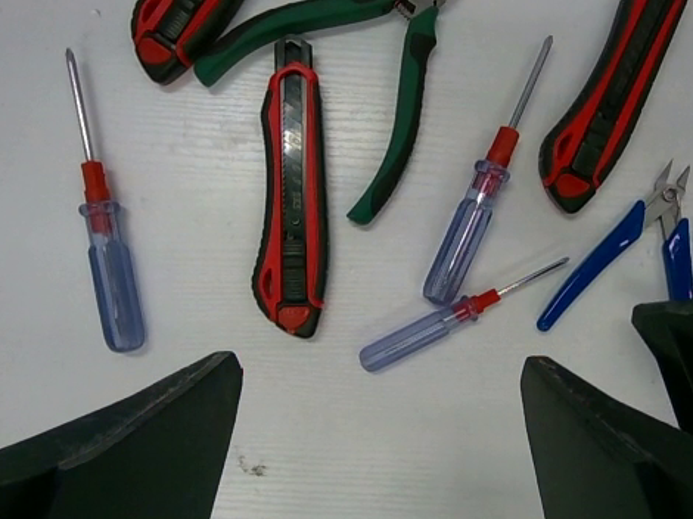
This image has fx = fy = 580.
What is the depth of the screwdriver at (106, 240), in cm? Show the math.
Physical span ≈ 16.5 cm
Edges: (71, 50), (127, 351)
Span in pixels = √((127 − 71)² + (351 − 50)²) = 306 px
Depth = focal length × physical span / span in pixels = 580 × 16.5 / 306 = 31.3 cm
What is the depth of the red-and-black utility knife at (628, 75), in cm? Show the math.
Physical span ≈ 3.2 cm
Edges: (599, 59), (651, 87)
Span in pixels = √((651 − 599)² + (87 − 59)²) = 59 px
Depth = focal length × physical span / span in pixels = 580 × 3.2 / 59 = 31.5 cm
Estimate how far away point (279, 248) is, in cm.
30.5
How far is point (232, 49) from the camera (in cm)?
30.2
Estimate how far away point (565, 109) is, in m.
0.322
